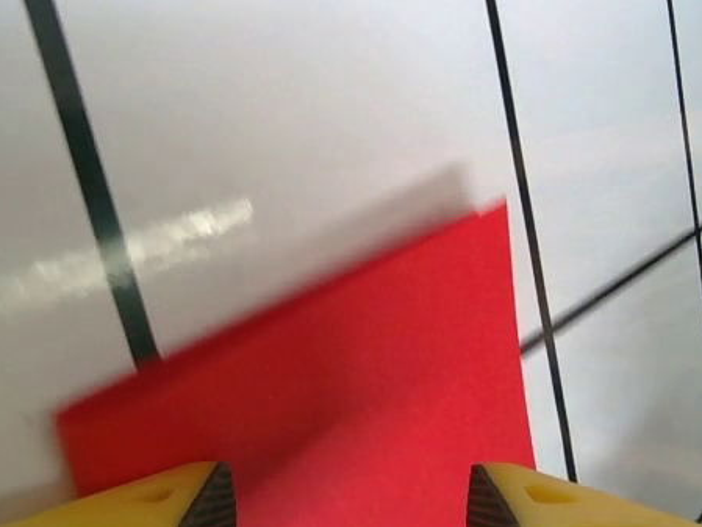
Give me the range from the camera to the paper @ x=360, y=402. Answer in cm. Its depth is about 11.8 centimetres.
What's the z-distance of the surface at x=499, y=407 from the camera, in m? Close to 0.144 metres.
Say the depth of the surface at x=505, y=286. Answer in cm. Somewhere near 14.4 centimetres.
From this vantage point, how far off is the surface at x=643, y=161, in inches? I'd say 7.6 inches.
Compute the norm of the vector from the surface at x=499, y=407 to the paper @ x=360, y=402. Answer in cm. Somewhere around 4.3 centimetres.
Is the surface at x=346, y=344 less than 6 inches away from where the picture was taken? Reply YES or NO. YES.
